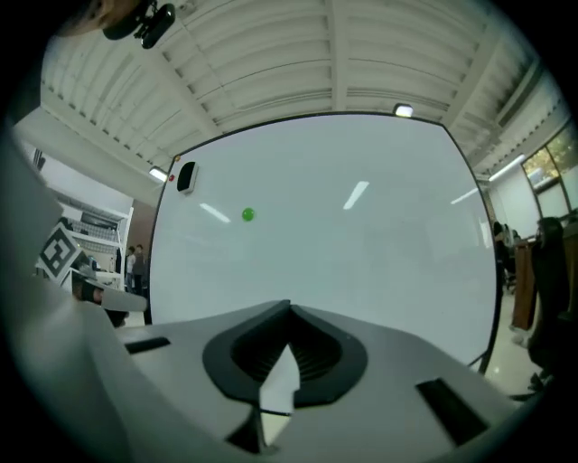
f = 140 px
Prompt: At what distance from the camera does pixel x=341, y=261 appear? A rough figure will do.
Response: 26 cm.

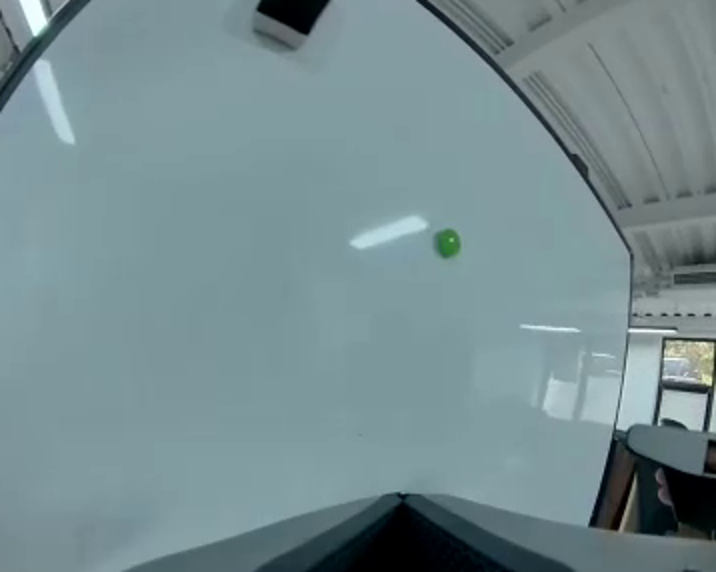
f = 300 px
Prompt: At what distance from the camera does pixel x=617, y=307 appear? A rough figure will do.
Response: 61 cm.

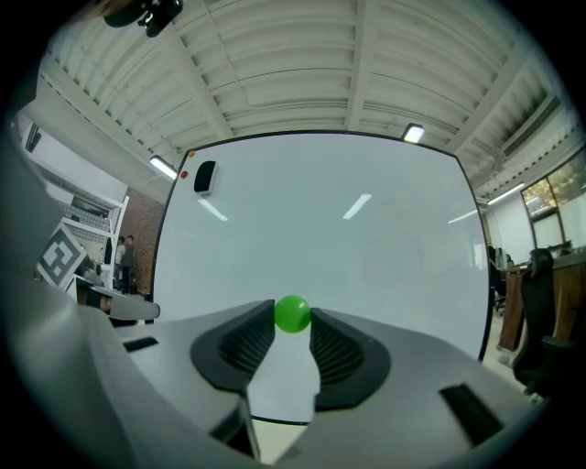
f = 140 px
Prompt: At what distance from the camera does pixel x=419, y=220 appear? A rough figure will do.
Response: 30 cm.

